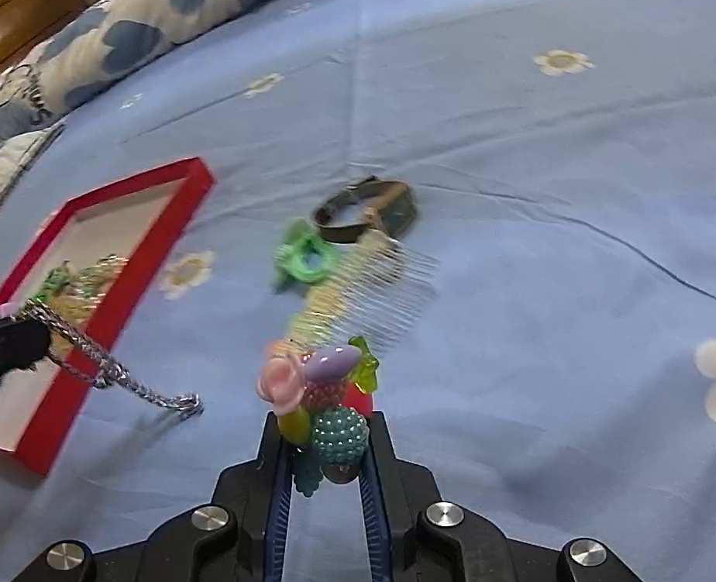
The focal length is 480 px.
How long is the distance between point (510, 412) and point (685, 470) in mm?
72

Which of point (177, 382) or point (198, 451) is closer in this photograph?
point (198, 451)

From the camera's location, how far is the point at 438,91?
36.0 cm

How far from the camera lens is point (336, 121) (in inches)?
15.12

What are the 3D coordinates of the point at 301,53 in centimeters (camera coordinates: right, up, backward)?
(-6.6, 29.5, -53.7)

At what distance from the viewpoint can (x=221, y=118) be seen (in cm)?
48.8

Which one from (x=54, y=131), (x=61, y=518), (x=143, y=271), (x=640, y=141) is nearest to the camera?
(x=61, y=518)

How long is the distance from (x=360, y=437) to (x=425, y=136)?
269 mm

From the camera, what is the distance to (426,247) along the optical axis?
25.2cm

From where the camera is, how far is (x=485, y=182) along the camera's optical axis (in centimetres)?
27.2

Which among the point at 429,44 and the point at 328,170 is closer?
the point at 328,170

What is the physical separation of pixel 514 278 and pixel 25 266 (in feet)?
1.50

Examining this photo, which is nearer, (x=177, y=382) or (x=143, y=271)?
(x=177, y=382)

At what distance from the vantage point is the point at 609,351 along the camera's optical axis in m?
0.17

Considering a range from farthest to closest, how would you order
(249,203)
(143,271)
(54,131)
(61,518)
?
(54,131), (249,203), (143,271), (61,518)

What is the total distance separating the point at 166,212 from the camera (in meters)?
0.34

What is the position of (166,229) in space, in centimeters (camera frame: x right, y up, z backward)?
(-14.4, 4.7, -34.2)

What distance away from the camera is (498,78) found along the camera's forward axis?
0.35 metres

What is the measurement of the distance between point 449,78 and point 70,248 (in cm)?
40.2

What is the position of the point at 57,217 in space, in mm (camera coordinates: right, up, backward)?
(-329, 84, -448)

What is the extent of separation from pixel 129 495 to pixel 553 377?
201 millimetres

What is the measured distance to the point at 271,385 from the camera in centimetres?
10.0

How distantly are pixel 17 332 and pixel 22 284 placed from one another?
0.33 metres
